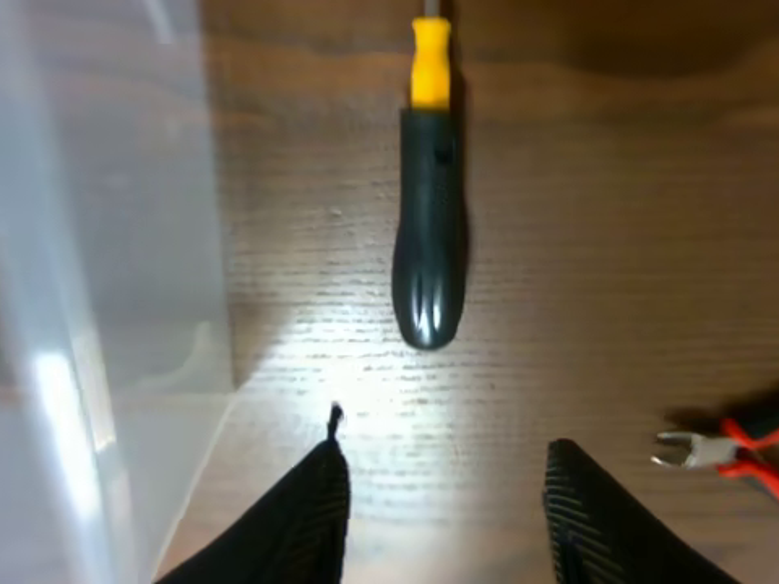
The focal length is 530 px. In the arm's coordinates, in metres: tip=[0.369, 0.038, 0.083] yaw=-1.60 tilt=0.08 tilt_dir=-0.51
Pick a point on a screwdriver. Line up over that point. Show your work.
Screwdriver: pixel (429, 260)
Going straight down, the gripper lands at: (436, 314)
Gap right in the image ≈ -0.003 m
Gap up in the image ≈ 0.018 m
Image right, in the arm's axes = (cos(yaw), sin(yaw)) = (cos(-1.60), sin(-1.60)) = (-0.029, -1.000)
Image up, in the arm's axes = (-sin(yaw), cos(yaw)) = (1.000, -0.029)
Move = gap right * image right + gap up * image up = -0.003 * (-0.029, -1.000) + 0.018 * (1.000, -0.029) = (0.018, 0.002) m
New position = tip + move = (0.369, 0.038) + (0.018, 0.002) = (0.387, 0.040) m
Distance to move = sqrt(0.018^2 + 0.002^2) = 0.018 m
Lined up to begin with (within 0.02 m)? 0.018 < 0.02, so yes
